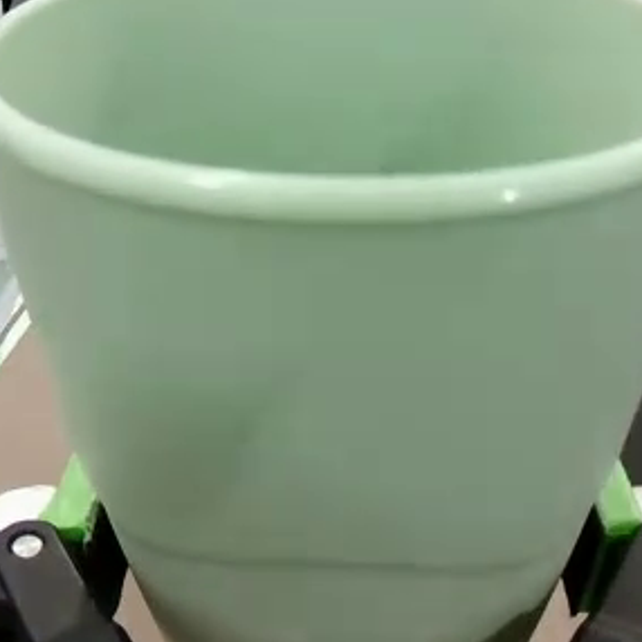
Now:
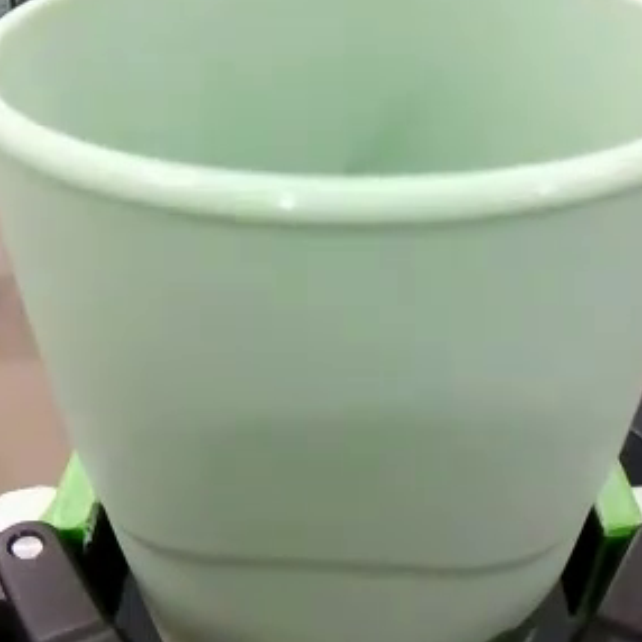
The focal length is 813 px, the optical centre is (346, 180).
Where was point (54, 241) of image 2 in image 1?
on the gripper
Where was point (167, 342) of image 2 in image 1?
on the gripper
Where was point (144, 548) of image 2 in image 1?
on the gripper
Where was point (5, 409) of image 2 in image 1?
hidden
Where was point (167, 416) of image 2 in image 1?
on the gripper
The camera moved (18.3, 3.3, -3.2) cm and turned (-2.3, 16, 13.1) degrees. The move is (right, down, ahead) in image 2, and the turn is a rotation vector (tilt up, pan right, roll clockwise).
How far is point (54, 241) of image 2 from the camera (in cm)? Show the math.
Same point in image 1: it moves with the camera, so can't triangulate
Depth by eye ≈ 6.2 cm
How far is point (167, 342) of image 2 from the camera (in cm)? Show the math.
Same point in image 1: it moves with the camera, so can't triangulate
Depth by eye ≈ 6.2 cm
